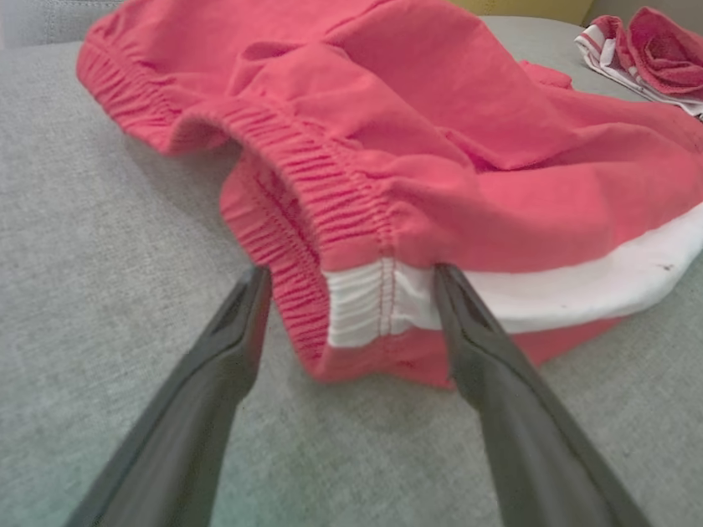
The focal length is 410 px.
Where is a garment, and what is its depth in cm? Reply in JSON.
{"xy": [426, 158], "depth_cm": 10.7}
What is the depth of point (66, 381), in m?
0.101
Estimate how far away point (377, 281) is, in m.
0.095
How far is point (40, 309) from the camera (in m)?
0.112
